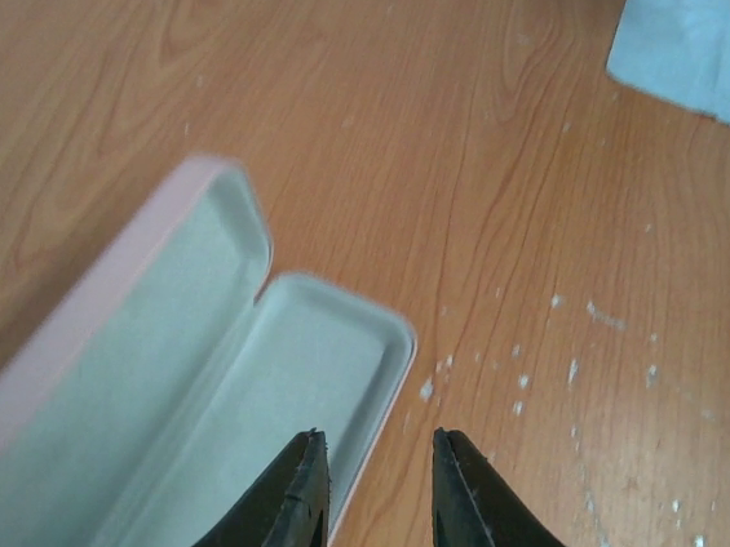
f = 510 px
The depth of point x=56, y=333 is 131 millimeters.
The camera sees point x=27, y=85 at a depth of 270 millimeters.
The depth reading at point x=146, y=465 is 186 millimeters.
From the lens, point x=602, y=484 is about 204 millimeters away.
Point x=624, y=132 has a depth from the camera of 299 millimeters.
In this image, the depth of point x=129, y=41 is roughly 292 millimeters.
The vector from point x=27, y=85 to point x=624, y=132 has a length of 336 millimeters.
